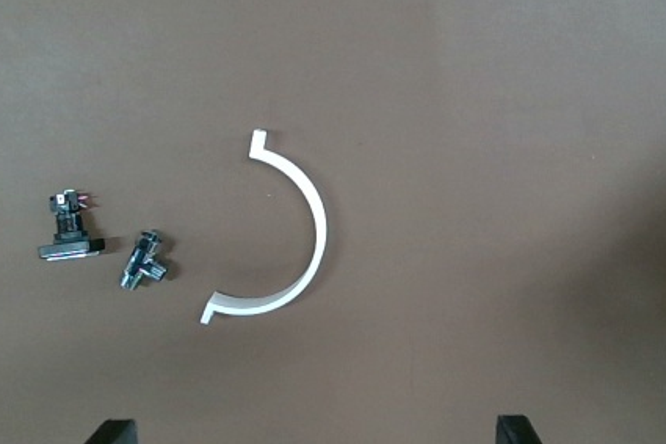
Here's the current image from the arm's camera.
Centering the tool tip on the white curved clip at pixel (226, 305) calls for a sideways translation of 119 millimetres left.
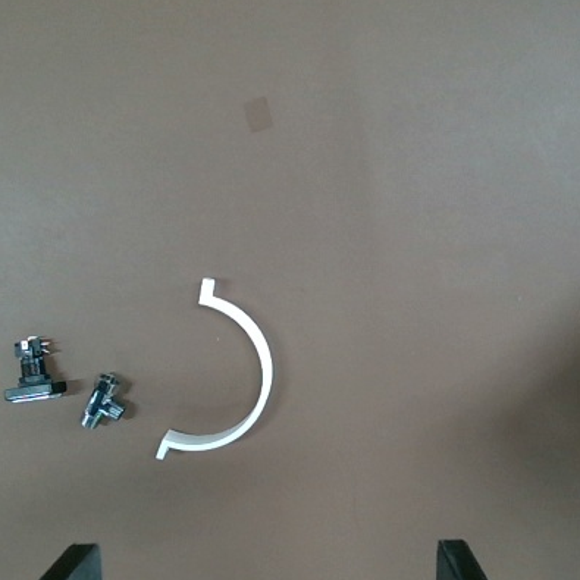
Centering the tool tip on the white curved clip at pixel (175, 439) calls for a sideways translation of 129 millimetres left.
